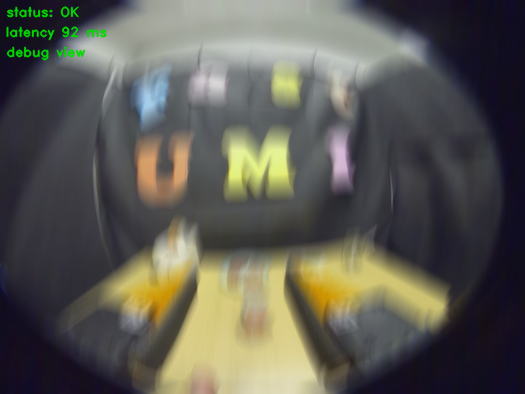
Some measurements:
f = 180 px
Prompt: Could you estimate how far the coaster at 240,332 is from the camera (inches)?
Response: about 11.3 inches

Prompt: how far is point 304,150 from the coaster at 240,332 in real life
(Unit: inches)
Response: about 35.9 inches

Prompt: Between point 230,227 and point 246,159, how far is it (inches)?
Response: about 14.8 inches

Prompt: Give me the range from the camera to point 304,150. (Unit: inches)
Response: about 35.4 inches

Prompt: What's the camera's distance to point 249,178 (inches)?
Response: about 33.0 inches

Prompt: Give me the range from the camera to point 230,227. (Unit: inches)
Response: about 31.6 inches

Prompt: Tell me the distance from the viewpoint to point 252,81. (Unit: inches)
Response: about 33.2 inches

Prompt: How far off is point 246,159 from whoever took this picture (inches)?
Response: about 32.9 inches

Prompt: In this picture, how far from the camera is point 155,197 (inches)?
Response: about 29.2 inches

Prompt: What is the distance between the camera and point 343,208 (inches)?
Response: about 37.0 inches

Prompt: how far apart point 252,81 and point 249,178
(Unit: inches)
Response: about 27.2 inches

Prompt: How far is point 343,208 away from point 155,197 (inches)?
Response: about 38.7 inches

